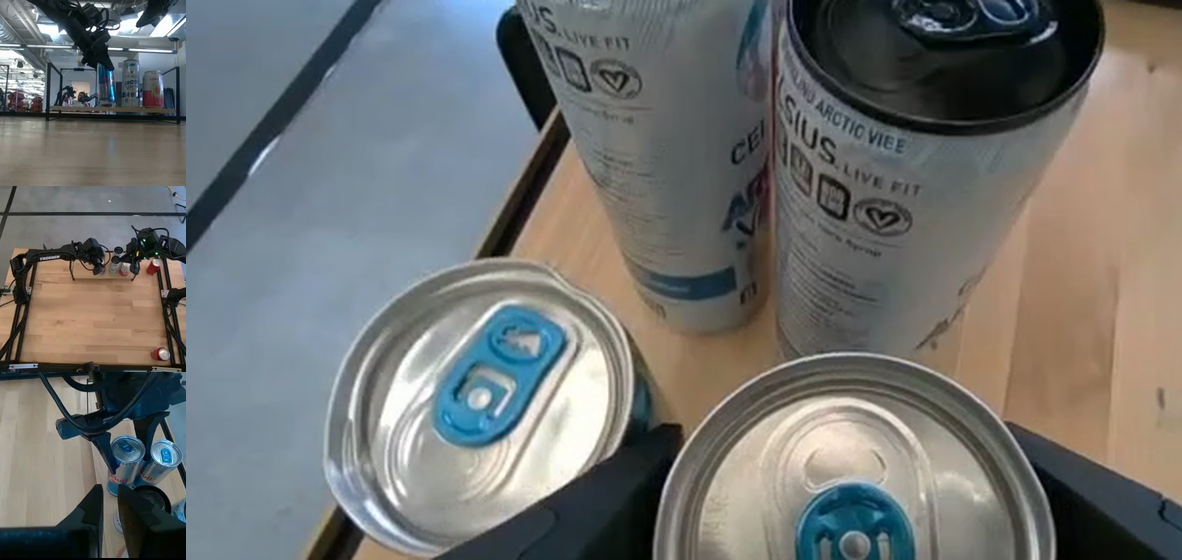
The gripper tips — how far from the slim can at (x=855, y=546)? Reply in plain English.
My estimate: 0.03 meters.
